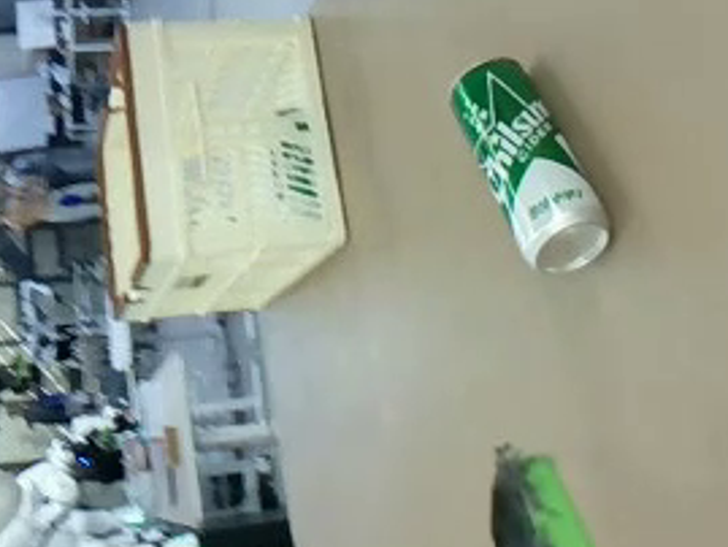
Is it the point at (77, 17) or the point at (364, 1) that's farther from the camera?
point at (77, 17)
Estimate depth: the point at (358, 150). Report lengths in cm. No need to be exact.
92
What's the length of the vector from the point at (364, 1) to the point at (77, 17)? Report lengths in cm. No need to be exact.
463
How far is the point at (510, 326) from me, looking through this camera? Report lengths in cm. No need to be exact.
67
